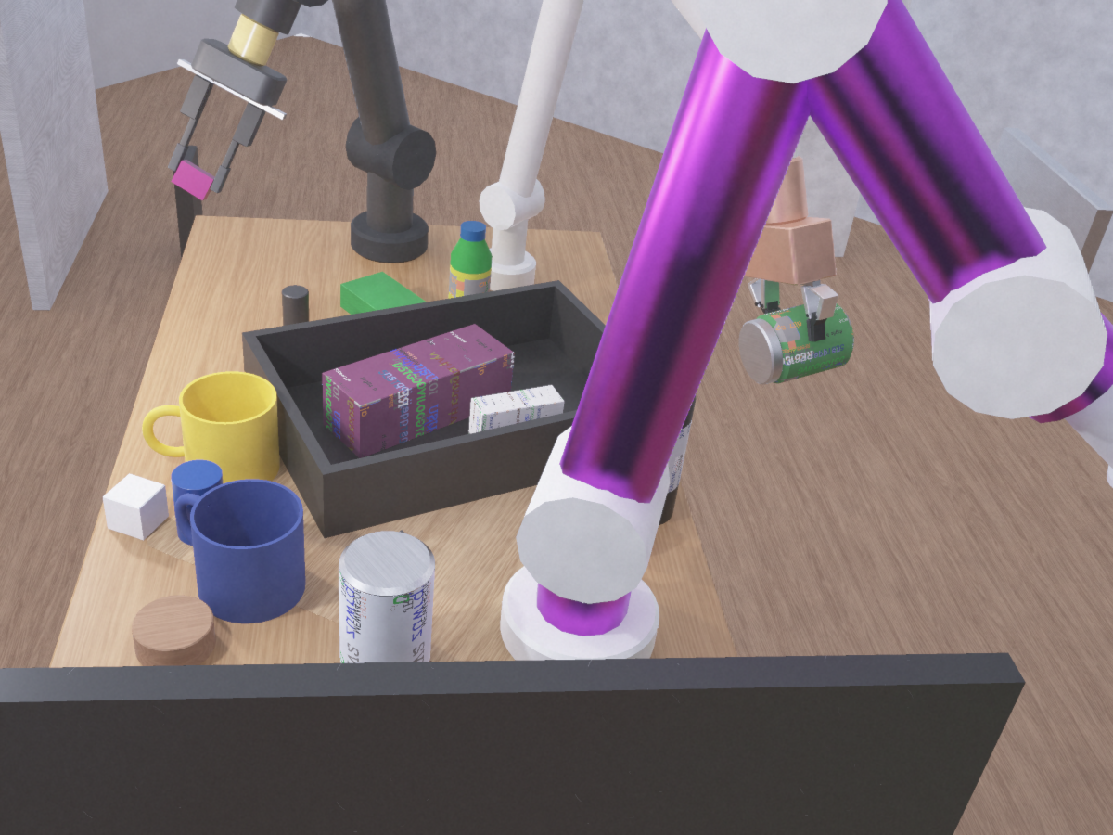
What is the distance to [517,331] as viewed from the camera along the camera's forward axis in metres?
1.375

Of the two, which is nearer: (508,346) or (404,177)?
(508,346)

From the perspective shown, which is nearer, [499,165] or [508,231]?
[508,231]

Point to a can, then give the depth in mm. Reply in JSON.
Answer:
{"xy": [386, 598], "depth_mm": 870}

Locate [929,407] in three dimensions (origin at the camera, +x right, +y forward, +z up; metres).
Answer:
(1.024, 3.166, 0.027)

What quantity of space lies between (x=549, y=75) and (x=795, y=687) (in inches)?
36.77

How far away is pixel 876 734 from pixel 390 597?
0.405 m

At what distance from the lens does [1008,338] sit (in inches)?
28.49

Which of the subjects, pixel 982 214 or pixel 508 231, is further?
pixel 508 231

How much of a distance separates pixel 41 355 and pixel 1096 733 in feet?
8.486

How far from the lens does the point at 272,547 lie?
93.9cm

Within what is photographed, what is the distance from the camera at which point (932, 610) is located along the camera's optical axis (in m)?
2.490

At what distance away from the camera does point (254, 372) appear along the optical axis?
119.4 cm

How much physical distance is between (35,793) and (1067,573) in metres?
2.532

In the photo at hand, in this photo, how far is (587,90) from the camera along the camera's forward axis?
4.583 m

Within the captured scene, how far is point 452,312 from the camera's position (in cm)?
131.3

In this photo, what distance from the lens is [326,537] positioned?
3.520ft

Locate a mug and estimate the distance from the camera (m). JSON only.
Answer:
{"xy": [224, 441], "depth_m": 1.073}

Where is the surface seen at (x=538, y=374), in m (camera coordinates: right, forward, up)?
(-0.021, 1.336, 0.050)
